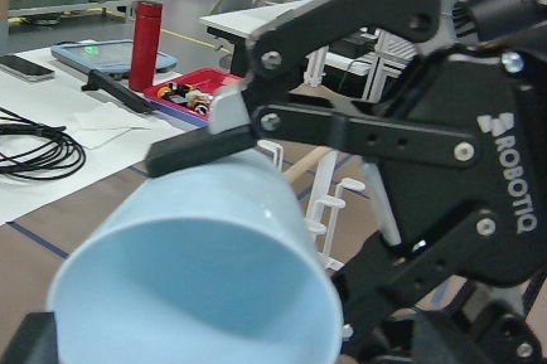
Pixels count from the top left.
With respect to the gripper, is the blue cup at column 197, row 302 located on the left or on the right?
Left

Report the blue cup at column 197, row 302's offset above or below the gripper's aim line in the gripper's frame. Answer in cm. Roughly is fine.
Down by 2 cm

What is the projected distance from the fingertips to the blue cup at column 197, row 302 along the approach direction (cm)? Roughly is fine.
6 cm

